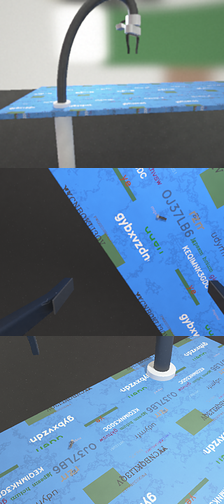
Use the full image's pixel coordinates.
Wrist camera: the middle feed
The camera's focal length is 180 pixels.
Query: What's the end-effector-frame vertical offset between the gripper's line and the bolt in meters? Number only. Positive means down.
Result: -0.026
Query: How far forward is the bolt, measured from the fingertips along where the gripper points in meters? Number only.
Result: 0.258
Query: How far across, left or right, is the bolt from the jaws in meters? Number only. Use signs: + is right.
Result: +0.042
